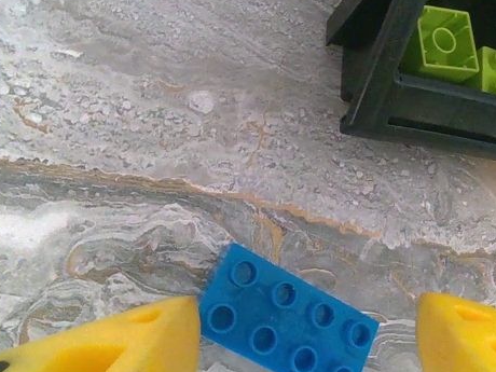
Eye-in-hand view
If you sort the blue lego at <259, 310> and the lime green brick at <441, 51> by x ascending, which is at index 0, the blue lego at <259, 310> or the lime green brick at <441, 51>?
the blue lego
If the image were mirrored left to right before planning, on which side, right or left, would the lime green brick at <441, 51> appear?
left
